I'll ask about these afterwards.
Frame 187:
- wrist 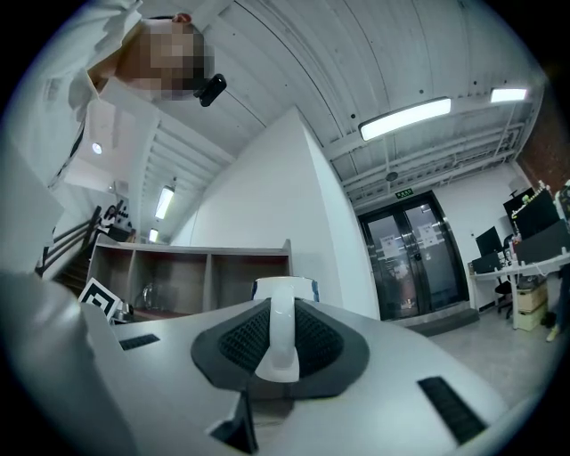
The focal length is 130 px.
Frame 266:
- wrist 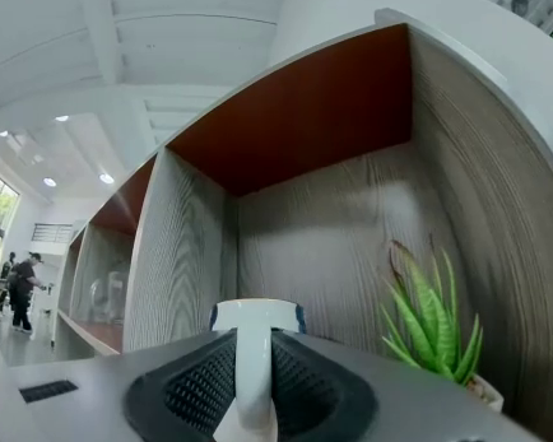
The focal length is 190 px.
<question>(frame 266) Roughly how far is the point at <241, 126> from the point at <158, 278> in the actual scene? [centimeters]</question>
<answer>15.9 centimetres</answer>
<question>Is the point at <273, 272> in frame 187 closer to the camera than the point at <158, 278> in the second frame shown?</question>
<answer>no</answer>
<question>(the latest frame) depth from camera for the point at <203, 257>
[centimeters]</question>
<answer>19.8 centimetres</answer>
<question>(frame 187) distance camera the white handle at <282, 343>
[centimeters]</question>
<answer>9.6 centimetres</answer>
